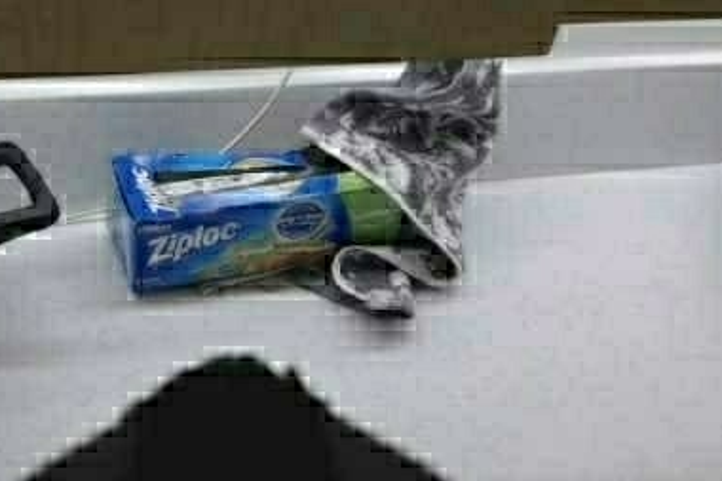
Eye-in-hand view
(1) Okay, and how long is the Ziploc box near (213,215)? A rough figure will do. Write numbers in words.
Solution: nineteen centimetres
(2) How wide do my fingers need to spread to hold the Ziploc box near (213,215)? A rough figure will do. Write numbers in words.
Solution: eight centimetres
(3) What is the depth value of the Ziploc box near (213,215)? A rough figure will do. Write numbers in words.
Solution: seventy-six centimetres
